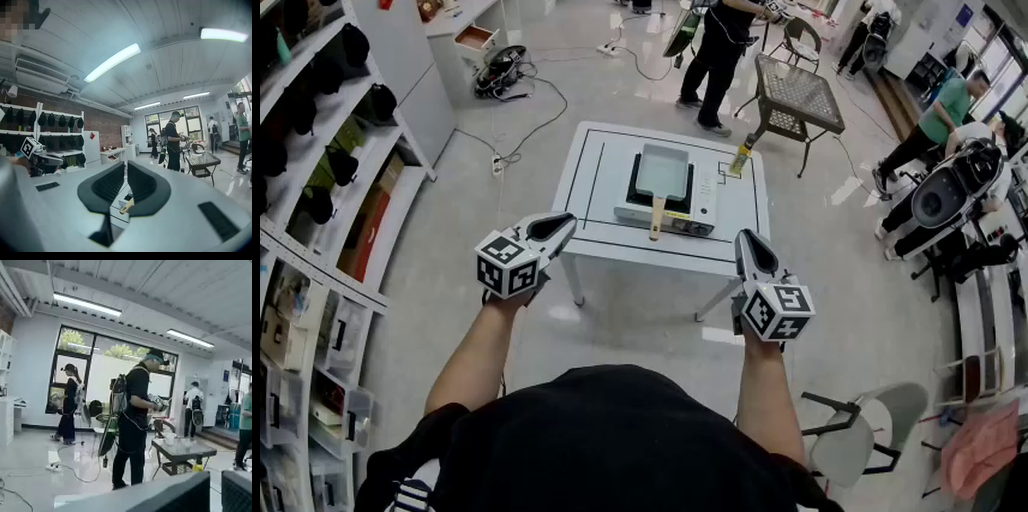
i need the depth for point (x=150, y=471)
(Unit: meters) Approx. 2.48 metres
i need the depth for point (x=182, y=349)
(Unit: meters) Approx. 4.94 metres
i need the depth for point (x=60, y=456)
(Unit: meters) Approx. 2.89 metres
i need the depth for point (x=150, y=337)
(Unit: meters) Approx. 4.80 metres
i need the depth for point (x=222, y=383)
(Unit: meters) Approx. 4.81 metres
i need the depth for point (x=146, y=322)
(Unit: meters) Approx. 4.19 metres
